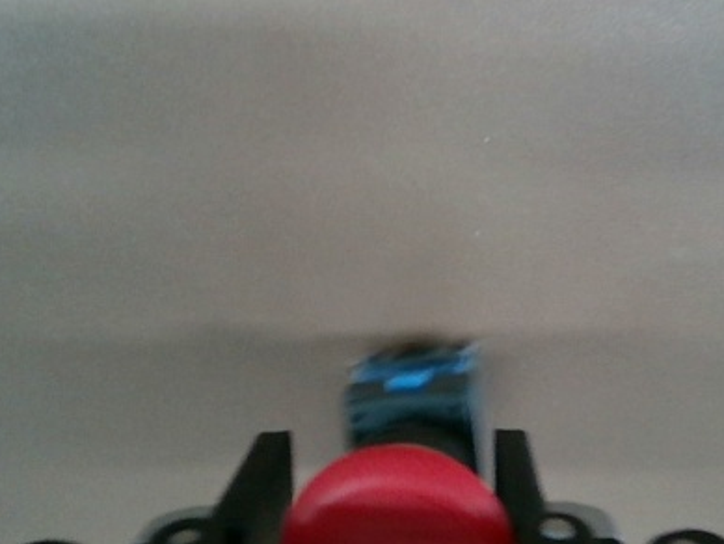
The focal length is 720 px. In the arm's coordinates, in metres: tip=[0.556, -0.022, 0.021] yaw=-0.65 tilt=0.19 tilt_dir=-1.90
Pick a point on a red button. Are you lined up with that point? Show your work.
Red button: pixel (399, 543)
Going straight down, the gripper lands at: (394, 471)
Gap right in the image: about 0.001 m
Gap up in the image: about 0.013 m (as if seen from straight overhead; perspective puts the point's pixel below the landing spot)
Image right, in the arm's axes = (cos(yaw), sin(yaw)) = (cos(-0.65), sin(-0.65)) = (0.796, -0.605)
Image up, in the arm's axes = (-sin(yaw), cos(yaw)) = (0.605, 0.796)
Move = gap right * image right + gap up * image up = 0.001 * (0.796, -0.605) + 0.013 * (0.605, 0.796) = (0.009, 0.010) m
New position = tip + move = (0.556, -0.022) + (0.009, 0.010) = (0.565, -0.012) m
Length of the move = sqrt(0.009^2 + 0.010^2) = 0.013 m
Lined up (within 0.02 m)? 0.013 < 0.02, so yes
